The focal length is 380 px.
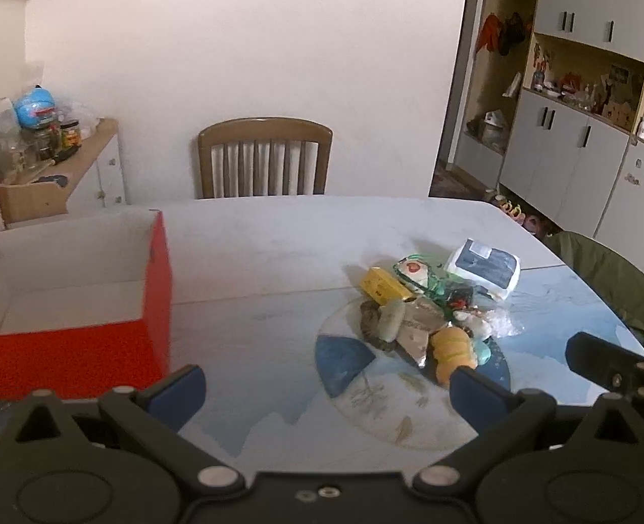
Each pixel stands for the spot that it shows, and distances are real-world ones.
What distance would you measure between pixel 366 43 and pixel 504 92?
81.29 inches

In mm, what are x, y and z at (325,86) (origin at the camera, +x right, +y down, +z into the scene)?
(8, -643, 1279)

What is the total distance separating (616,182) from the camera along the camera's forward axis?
165.3cm

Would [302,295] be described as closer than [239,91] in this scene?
Yes

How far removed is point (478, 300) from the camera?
539 millimetres

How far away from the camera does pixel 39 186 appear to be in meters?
0.62

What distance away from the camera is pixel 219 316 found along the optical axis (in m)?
0.47

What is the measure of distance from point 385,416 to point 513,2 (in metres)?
3.45

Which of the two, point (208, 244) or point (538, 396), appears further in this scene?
point (208, 244)

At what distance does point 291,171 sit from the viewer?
132.9 centimetres

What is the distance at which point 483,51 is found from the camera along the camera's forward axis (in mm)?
2634

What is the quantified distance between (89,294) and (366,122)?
122.1cm

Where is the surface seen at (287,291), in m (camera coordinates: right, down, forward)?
(-0.048, 0.040, 0.520)

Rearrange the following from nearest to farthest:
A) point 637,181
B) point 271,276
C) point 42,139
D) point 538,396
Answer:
point 538,396 < point 271,276 < point 42,139 < point 637,181

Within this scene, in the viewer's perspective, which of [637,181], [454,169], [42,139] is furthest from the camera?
[454,169]

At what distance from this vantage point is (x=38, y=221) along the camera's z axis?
619mm

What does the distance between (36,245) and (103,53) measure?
93.0 cm

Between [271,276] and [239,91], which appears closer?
[271,276]

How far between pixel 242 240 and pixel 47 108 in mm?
924

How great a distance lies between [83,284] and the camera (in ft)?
1.55

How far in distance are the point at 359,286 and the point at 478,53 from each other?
305.8 cm

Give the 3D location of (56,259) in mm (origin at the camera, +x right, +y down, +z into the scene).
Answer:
(-379, -8, 440)

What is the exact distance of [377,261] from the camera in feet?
1.96
